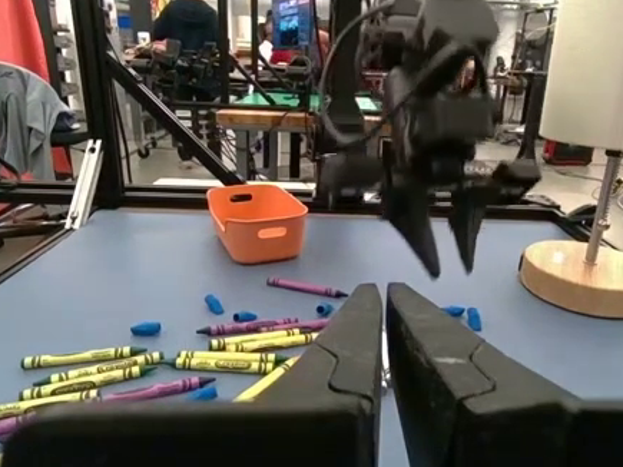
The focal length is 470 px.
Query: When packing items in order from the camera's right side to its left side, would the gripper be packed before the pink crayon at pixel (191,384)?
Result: yes
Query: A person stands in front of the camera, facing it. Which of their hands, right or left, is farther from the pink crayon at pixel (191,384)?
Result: left
